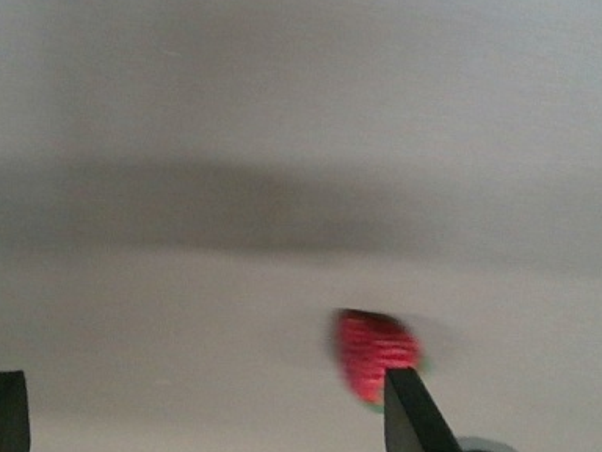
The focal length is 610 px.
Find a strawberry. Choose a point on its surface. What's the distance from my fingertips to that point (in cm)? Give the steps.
Where the fingertips would meet: at (207, 378), depth ≈ 16.4 cm
Strawberry: at (377, 344), depth ≈ 23.6 cm
Forward = object depth − fingertip depth = 23.6 − 16.4 = 7.2 cm
Right of the fingertips ≈ 6.2 cm
Down from the fingertips ≈ 1.3 cm
Straight-line distance = √(forward² + right² + down²) = √(7.2² + 6.2² + 1.3²) = 9.6 cm
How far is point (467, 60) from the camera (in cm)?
19.5
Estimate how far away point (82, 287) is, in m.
0.251
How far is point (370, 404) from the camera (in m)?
0.261
